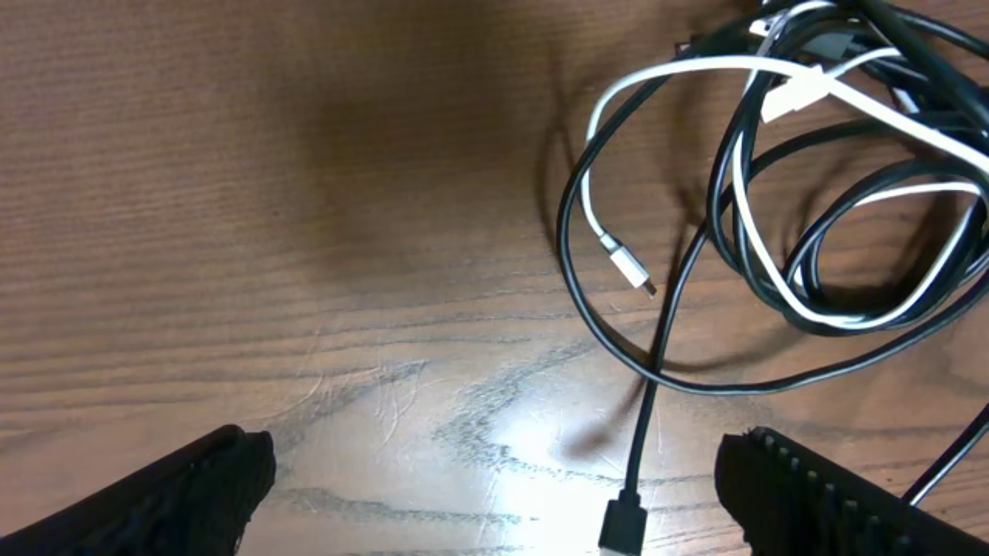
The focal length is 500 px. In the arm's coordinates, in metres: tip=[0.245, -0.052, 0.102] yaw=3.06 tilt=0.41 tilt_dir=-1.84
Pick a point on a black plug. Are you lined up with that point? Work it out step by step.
Black plug: pixel (623, 530)
Spot straight below the gripper: (473, 344)
Error right in the image ≈ 0.059 m
Error up in the image ≈ -0.072 m
Image right, in the arm's axes = (cos(yaw), sin(yaw)) = (cos(3.06), sin(3.06)) = (-0.997, 0.082)
Image up, in the arm's axes = (-sin(yaw), cos(yaw)) = (-0.082, -0.997)
Move = error right × image right + error up × image up = 0.059 × (-0.997, 0.082) + (-0.072) × (-0.082, -0.997) = (-0.053, 0.077) m
Target = tip + move = (0.245, -0.052) + (-0.053, 0.077) = (0.192, 0.025) m
Distance to move = √((-0.053)² + 0.077²) = 0.093 m
Lined up (within 0.02 m)? 0.093 ≥ 0.02, so no
